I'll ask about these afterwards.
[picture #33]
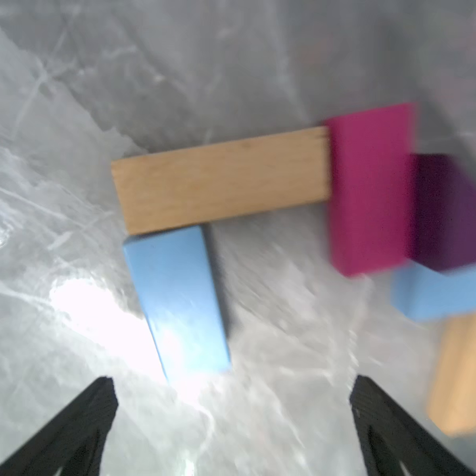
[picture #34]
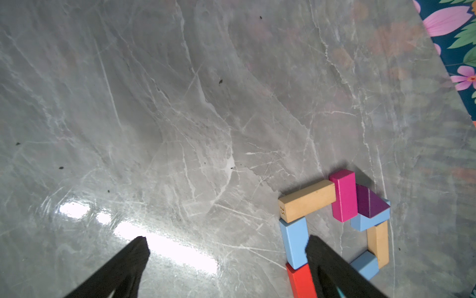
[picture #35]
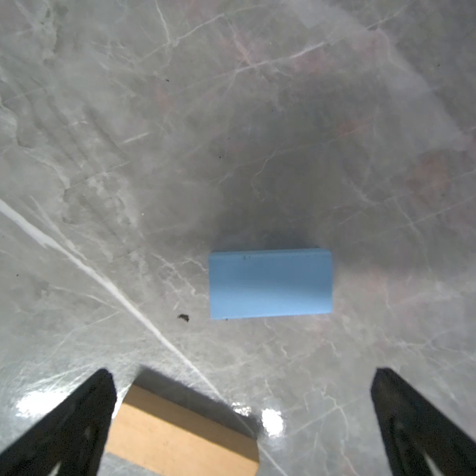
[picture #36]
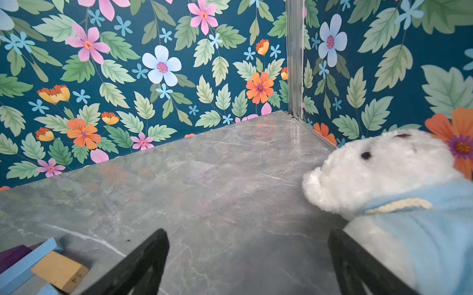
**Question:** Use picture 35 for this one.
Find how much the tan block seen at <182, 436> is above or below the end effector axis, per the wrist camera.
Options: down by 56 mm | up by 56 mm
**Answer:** down by 56 mm

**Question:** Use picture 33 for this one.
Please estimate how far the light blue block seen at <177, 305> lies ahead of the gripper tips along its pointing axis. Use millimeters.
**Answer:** 21 mm

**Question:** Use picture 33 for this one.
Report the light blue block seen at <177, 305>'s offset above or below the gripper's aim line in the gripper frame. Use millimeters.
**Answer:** Up by 18 mm

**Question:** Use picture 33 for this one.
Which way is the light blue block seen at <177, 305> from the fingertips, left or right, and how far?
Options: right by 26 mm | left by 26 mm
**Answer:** left by 26 mm

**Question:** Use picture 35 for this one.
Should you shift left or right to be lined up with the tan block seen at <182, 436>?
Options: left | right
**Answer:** left

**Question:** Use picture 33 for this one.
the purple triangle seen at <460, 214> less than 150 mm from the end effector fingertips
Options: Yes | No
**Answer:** Yes

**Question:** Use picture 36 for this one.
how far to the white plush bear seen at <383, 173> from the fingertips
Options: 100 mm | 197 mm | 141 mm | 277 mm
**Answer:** 141 mm

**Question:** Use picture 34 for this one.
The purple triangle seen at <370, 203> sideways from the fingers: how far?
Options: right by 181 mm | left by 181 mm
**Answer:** right by 181 mm

